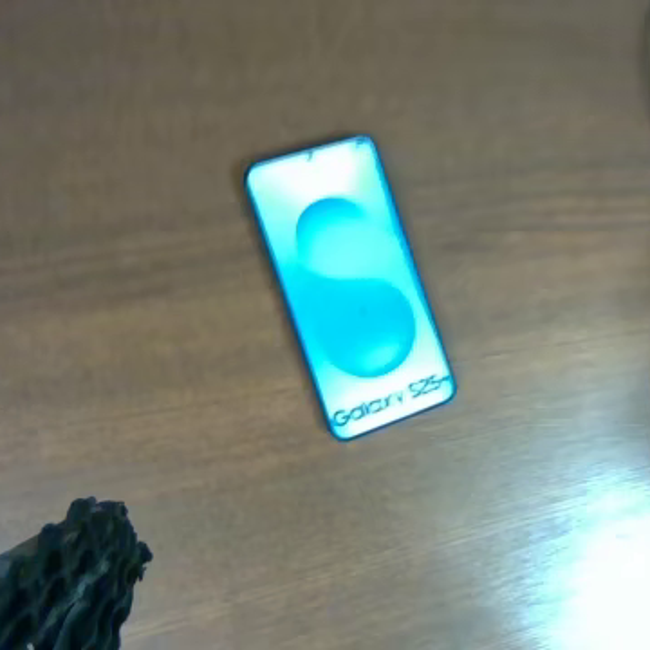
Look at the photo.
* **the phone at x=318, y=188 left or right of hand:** left
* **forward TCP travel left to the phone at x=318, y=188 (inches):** 9.9
